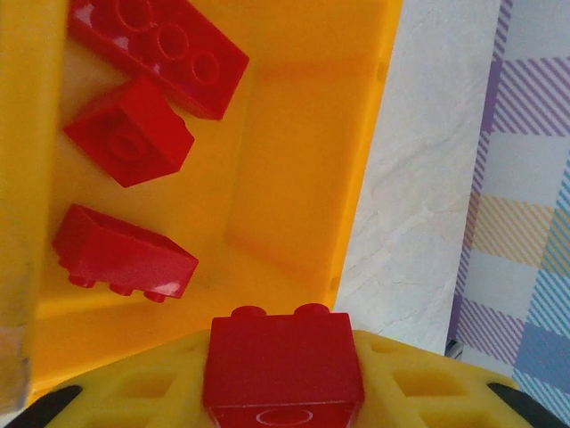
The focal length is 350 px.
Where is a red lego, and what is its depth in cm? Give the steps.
Location: (280, 370)
Edge pixels: (206, 366), (358, 366)
Size in the image = 358 - 206 = 152 px
Actual size ≈ 3.2 cm
Depth = focal length · actual size / size in the image = 350 · 3.2 / 152 = 7.4 cm
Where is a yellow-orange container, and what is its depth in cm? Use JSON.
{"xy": [260, 201], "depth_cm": 17.9}
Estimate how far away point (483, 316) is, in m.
0.55
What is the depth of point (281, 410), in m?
0.07
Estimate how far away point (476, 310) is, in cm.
55.1
